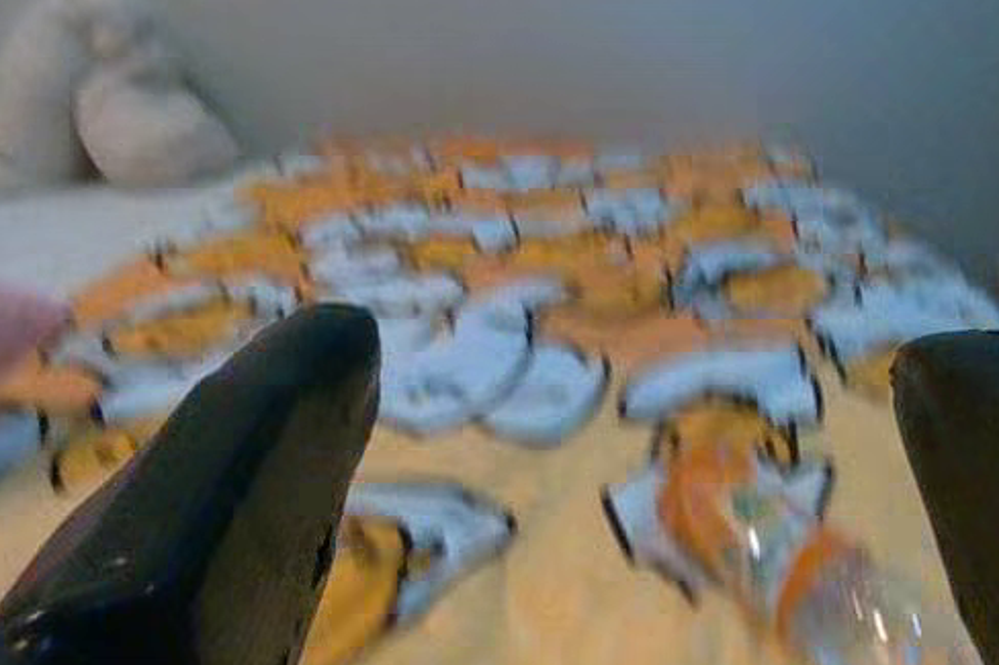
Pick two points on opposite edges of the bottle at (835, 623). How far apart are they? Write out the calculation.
Actual size ≈ 5.1 cm
Edge pixels: (802, 657), (886, 573)
Size in the image = √((886 − 802)² + (657 − 573)²) = 119 px
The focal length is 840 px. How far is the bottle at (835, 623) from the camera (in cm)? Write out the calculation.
Distance = focal length × actual size ÷ size in the image = 840 × 5.1 ÷ 119 = 36.0 cm
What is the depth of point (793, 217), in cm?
93.0
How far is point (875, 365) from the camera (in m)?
0.598
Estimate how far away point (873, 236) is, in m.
0.877
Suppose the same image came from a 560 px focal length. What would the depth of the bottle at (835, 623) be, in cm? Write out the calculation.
Distance = focal length × actual size ÷ size in the image = 560 × 5.1 ÷ 119 = 24.0 cm
